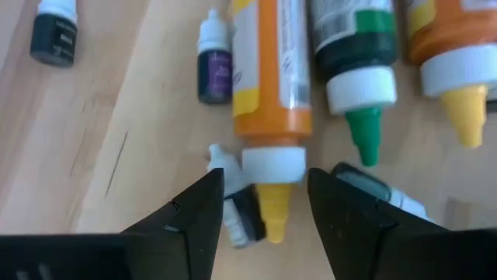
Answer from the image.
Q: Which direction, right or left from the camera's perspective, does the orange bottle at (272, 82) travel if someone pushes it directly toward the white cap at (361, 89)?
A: Right.
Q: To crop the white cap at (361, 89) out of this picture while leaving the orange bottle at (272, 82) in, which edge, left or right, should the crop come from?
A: Right.
